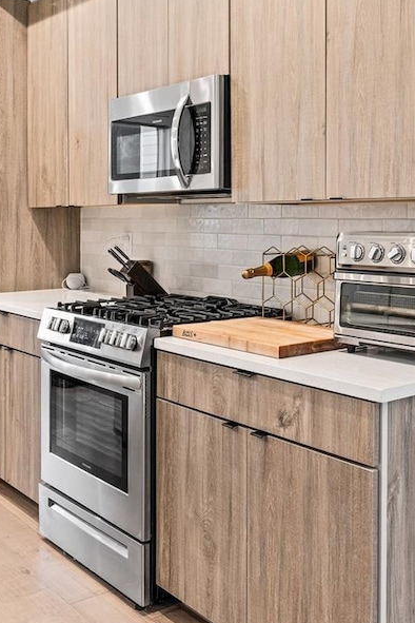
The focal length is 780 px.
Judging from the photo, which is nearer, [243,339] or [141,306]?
[243,339]

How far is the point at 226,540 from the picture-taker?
7.74ft

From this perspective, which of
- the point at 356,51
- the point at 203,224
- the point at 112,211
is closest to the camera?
the point at 356,51

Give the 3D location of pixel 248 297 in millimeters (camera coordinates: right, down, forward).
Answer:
(167, -58, 3220)

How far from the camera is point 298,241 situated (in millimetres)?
2969

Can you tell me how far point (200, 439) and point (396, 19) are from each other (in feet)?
4.43

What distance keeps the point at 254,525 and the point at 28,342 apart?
1631 mm

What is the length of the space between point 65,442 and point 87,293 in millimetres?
1148

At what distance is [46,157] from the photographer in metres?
3.94

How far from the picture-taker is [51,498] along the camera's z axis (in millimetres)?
3201

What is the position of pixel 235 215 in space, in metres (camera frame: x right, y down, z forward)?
(0.12, -0.40, 3.28)

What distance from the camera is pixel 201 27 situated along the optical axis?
9.21 feet

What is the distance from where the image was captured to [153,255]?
150 inches

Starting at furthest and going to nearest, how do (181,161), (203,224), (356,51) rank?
(203,224), (181,161), (356,51)

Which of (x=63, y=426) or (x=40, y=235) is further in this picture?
(x=40, y=235)

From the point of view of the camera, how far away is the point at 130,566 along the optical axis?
8.91ft

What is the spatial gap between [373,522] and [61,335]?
158 centimetres

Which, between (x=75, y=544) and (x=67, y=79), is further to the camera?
(x=67, y=79)

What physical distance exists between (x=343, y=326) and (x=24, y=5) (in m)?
2.76

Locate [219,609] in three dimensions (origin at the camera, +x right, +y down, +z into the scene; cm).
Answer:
(4, 88, 240)

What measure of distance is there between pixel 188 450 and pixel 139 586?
1.73 ft

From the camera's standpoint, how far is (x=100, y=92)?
3454 mm

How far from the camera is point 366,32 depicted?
216cm
